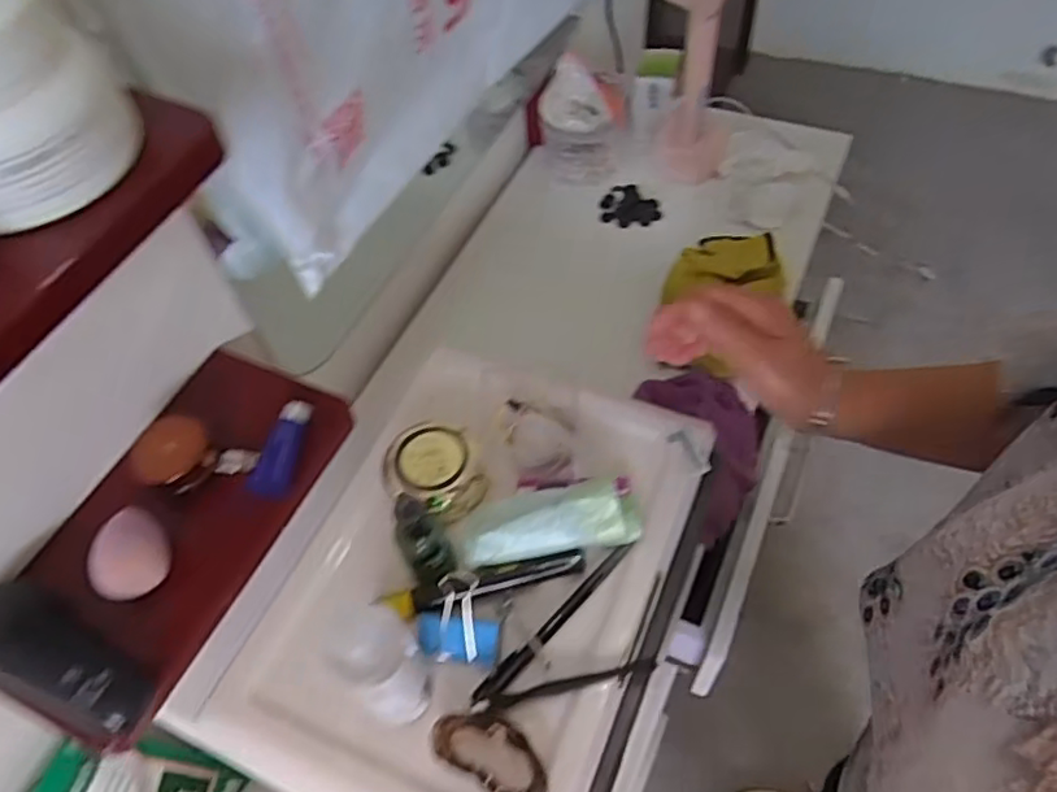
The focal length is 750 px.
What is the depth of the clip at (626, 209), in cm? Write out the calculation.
Endpoints: (598, 206), (661, 206)
True size ~ 7.9 cm
Apparent size = 661 - 598 = 63 px
Distance from the camera = focal length * true size / apparent size = 750 * 7.9 / 63 = 94.0 cm
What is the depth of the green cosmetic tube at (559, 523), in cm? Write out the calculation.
Endpoints: (453, 535), (638, 508)
True size ~ 12.3 cm
Apparent size = sqrt((638 - 453)**2 + (535 - 508)**2) = 187 px
Distance from the camera = focal length * true size / apparent size = 750 * 12.3 / 187 = 49.3 cm
